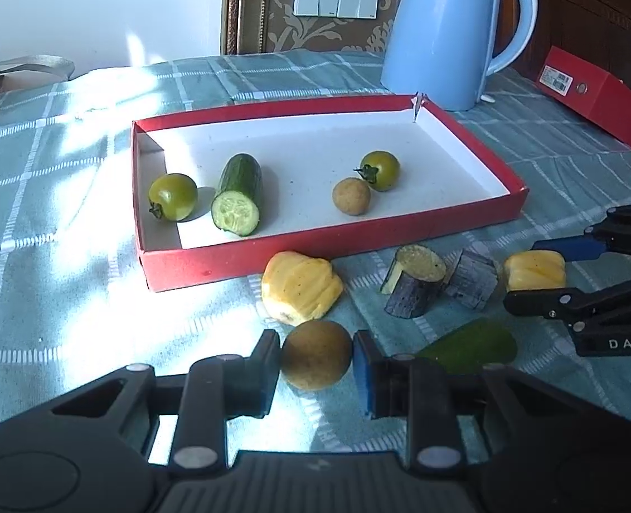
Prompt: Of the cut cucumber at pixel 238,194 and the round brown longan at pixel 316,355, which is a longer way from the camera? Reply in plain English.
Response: In this photo, of the cut cucumber at pixel 238,194 and the round brown longan at pixel 316,355, the more distant one is the cut cucumber.

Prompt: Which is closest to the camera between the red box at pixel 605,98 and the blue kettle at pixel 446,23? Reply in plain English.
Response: Looking at the red box at pixel 605,98 and the blue kettle at pixel 446,23, the camera sits closer to the blue kettle.

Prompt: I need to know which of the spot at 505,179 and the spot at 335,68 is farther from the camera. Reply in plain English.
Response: Of the two, the spot at 505,179 and the spot at 335,68, the farther is the spot at 335,68.

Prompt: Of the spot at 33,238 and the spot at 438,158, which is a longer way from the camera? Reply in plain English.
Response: Between the spot at 33,238 and the spot at 438,158, the object deeper in the scene is the spot at 438,158.

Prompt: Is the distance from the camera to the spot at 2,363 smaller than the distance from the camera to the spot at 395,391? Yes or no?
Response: No

